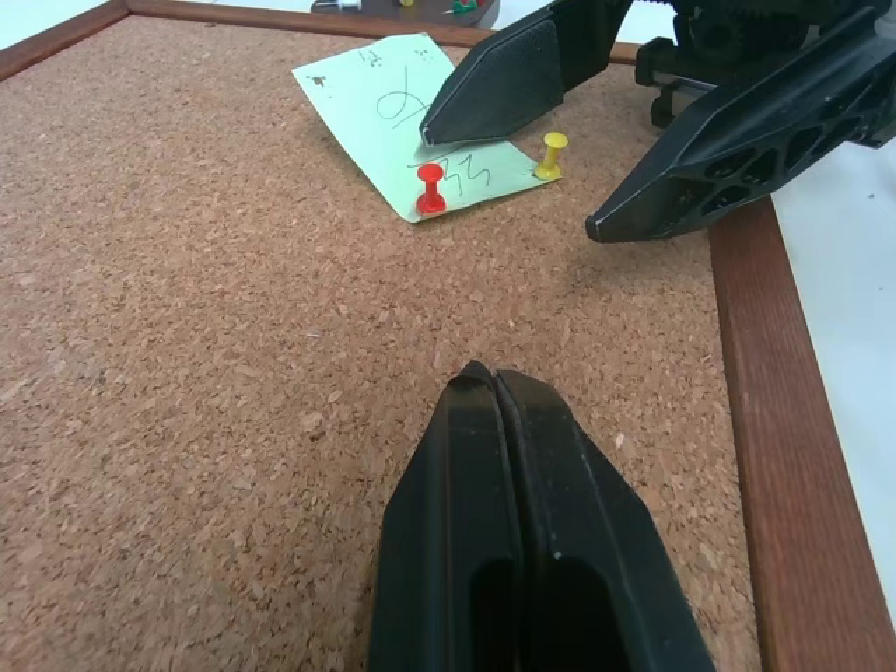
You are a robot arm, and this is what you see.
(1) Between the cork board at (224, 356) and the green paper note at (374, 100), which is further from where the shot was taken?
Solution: The green paper note.
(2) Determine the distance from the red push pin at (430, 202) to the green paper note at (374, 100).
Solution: 4.9 centimeters.
